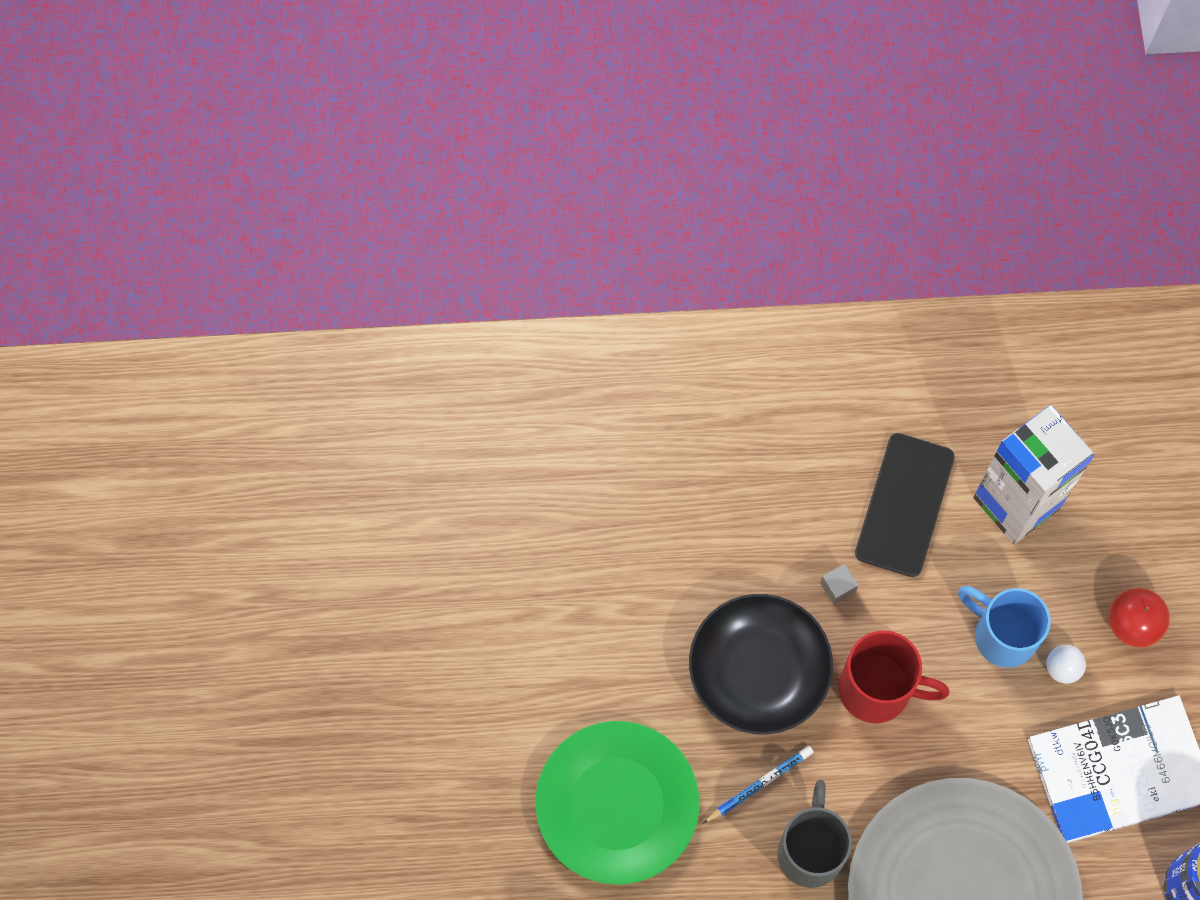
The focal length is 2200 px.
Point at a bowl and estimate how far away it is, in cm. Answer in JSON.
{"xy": [761, 664], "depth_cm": 245.5}
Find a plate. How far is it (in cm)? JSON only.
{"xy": [617, 802], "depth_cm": 240.5}
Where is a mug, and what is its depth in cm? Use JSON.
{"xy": [884, 677], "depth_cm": 245.0}
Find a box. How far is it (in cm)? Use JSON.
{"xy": [1032, 474], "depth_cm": 232.4}
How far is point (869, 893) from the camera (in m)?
2.361
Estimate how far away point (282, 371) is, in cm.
257.8
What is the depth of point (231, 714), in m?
2.443
